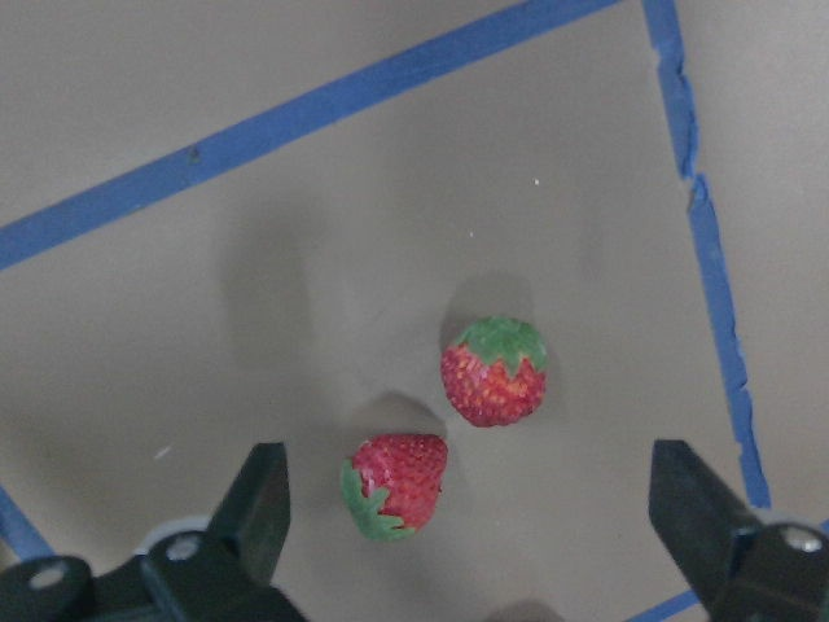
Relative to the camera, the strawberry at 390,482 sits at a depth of 0.175 meters.
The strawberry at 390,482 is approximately 0.030 meters in width.
